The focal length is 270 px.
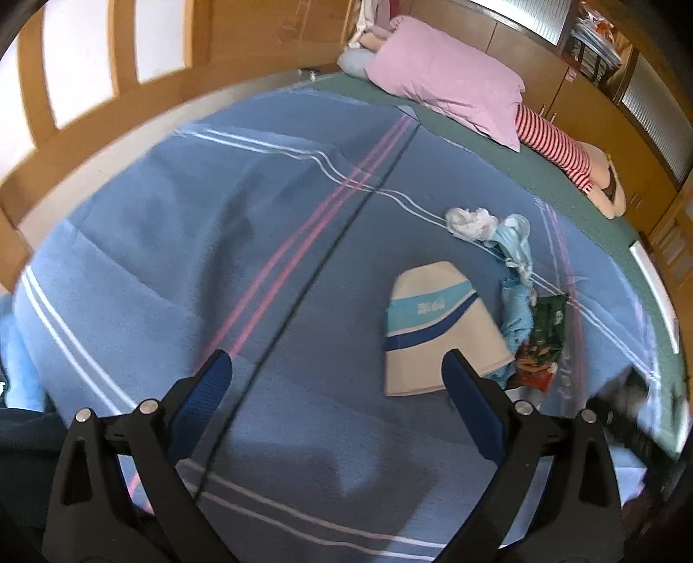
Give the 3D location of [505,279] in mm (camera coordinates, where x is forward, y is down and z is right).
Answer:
(249, 1, 185)

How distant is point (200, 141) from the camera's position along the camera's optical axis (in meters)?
0.299

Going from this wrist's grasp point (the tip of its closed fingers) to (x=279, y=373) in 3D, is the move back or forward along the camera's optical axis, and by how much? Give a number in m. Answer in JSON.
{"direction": "forward", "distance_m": 0.030}

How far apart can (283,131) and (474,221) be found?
281mm

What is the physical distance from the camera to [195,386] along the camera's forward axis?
7.9 cm

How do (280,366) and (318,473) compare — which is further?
(280,366)

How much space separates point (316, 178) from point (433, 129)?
14.46 inches

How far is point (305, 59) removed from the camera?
1.793 feet

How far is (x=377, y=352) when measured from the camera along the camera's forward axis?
0.180 m

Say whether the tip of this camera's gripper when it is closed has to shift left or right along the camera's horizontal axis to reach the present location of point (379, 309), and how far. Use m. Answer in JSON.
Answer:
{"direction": "right", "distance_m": 0.034}

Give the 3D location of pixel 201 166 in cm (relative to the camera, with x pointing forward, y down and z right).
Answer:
(26.4, -13.1, -15.8)

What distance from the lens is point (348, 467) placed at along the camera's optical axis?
132 mm

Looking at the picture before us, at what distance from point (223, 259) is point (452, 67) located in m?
0.816

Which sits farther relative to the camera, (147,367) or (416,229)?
(416,229)

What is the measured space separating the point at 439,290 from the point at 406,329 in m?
0.038

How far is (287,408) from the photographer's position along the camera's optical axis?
0.149 m

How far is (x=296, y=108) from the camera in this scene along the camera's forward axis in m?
0.394

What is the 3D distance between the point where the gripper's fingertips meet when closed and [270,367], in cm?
5.7

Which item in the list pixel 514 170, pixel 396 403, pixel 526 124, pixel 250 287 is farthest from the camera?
pixel 526 124

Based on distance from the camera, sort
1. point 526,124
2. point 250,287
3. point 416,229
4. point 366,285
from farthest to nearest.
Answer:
point 526,124
point 416,229
point 366,285
point 250,287

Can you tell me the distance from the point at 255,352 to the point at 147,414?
0.107 m

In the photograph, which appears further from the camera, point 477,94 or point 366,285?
point 477,94

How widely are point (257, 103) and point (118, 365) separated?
0.469 metres

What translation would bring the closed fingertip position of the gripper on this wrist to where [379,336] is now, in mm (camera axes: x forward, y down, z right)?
(57, 7, 32)

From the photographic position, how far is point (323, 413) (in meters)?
0.150

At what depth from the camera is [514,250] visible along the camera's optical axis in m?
0.237

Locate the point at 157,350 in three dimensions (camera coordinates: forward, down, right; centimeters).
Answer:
(14.7, 4.8, -12.1)
